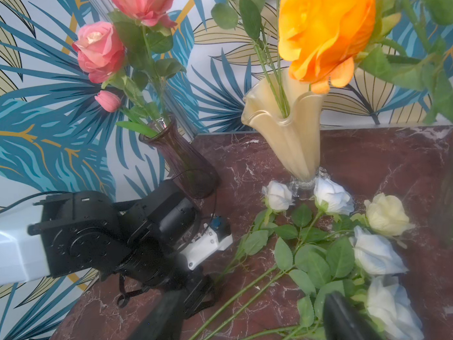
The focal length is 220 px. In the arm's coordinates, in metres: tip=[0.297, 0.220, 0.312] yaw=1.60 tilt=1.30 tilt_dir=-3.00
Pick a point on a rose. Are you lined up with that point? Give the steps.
Rose: at (326, 21)
Where the gripper would land if lowered vertically: below the picture
Gap right in the picture ≈ 0.068 m
Gap up in the picture ≈ 0.112 m
Picture right, in the arm's axes = (cos(yaw), sin(yaw)) = (cos(1.60), sin(1.60)) = (-0.029, 1.000)
Picture up, in the arm's axes = (-sin(yaw), cos(yaw)) = (-1.000, -0.029)
Move = gap right × picture right + gap up × picture up = 0.068 × (-0.029, 1.000) + 0.112 × (-1.000, -0.029) = (-0.114, 0.065) m
Target = tip + move = (0.297, 0.220) + (-0.114, 0.065) = (0.183, 0.285) m
Length of the move = √((-0.114)² + 0.065²) = 0.131 m
Lined up (within 0.02 m)? 0.131 ≥ 0.02, so no
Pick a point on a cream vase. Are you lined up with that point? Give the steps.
Cream vase: at (290, 134)
Where the gripper would land if lowered vertically: below the picture
Gap right in the picture ≈ 0.022 m
Gap up in the picture ≈ 0.258 m
Picture right, in the arm's axes = (cos(yaw), sin(yaw)) = (cos(1.60), sin(1.60)) = (-0.029, 1.000)
Picture up, in the arm's axes = (-sin(yaw), cos(yaw)) = (-1.000, -0.029)
Move = gap right × picture right + gap up × picture up = 0.022 × (-0.029, 1.000) + 0.258 × (-1.000, -0.029) = (-0.259, 0.015) m
Target = tip + move = (0.297, 0.220) + (-0.259, 0.015) = (0.038, 0.235) m
Length of the move = √((-0.259)² + 0.015²) = 0.259 m
Lined up (within 0.02 m)? 0.259 ≥ 0.02, so no
